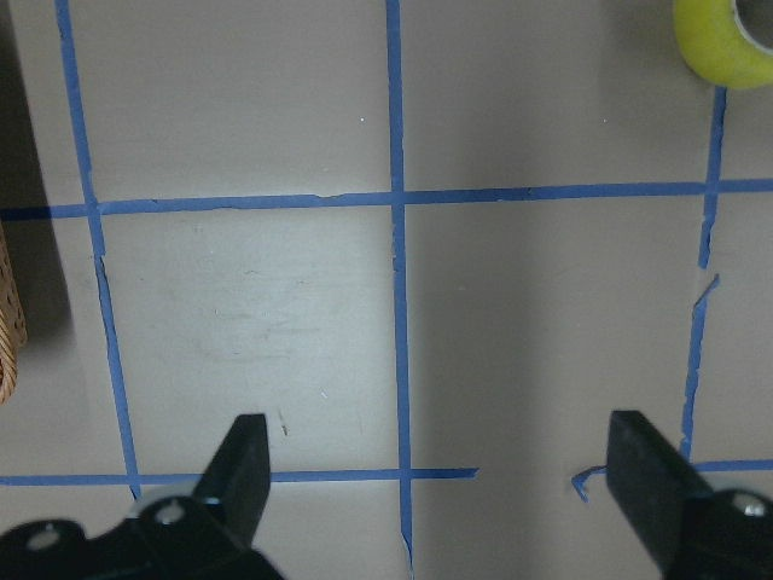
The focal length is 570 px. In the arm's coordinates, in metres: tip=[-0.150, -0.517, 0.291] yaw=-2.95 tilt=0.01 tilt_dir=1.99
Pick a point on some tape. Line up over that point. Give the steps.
Tape: pixel (722, 35)
Going straight down, the gripper lands at: (418, 257)
Offset right in the image ≈ 0.196 m
Offset up in the image ≈ 0.149 m
Image right, in the arm's axes = (cos(yaw), sin(yaw)) = (cos(-2.95), sin(-2.95)) = (-0.982, -0.190)
Image up, in the arm's axes = (-sin(yaw), cos(yaw)) = (0.190, -0.982)
Move = offset right · image right + offset up · image up = 0.196 · (-0.982, -0.190) + 0.149 · (0.190, -0.982) = (-0.164, -0.184) m
New position = tip + move = (-0.150, -0.517) + (-0.164, -0.184) = (-0.314, -0.701) m
Distance to move = √((-0.164)² + (-0.184)²) = 0.246 m
Lined up already (within 0.02 m)? 0.246 ≥ 0.02, so no
